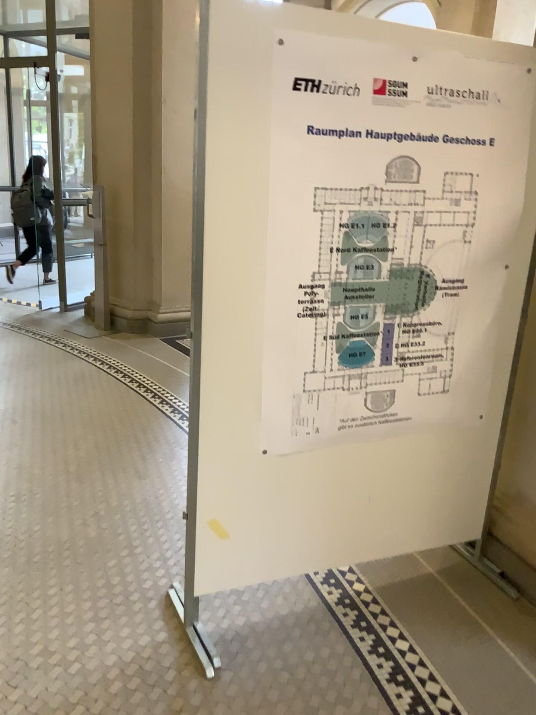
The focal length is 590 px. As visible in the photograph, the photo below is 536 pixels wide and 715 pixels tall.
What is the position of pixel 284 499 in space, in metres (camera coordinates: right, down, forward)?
(0.05, 0.49, 2.03)

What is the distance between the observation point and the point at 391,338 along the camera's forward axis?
199 cm

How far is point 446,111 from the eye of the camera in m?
1.82

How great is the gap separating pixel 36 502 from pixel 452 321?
6.58 ft

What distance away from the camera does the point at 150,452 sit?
131 inches

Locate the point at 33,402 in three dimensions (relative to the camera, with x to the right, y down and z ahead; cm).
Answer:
(-155, 31, 391)

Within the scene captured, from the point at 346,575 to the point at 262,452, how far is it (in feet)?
2.49

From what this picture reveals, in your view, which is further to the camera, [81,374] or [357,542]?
[81,374]

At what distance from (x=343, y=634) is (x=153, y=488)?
1.25 meters

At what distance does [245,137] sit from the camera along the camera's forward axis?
1627 mm

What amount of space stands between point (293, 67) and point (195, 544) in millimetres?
1478

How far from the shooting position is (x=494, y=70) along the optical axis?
186 centimetres

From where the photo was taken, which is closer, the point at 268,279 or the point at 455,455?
the point at 268,279

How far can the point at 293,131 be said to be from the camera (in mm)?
1669

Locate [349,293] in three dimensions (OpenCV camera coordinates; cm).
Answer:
(25, -20, 188)

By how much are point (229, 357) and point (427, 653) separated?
1204mm

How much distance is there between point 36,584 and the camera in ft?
7.25

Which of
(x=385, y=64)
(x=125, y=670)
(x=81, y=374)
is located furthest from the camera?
(x=81, y=374)

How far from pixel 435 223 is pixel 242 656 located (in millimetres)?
1538

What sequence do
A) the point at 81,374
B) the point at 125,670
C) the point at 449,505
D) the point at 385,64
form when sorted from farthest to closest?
1. the point at 81,374
2. the point at 449,505
3. the point at 125,670
4. the point at 385,64

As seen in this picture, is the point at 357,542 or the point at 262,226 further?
the point at 357,542

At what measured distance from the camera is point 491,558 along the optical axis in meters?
2.44

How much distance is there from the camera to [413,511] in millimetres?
2266
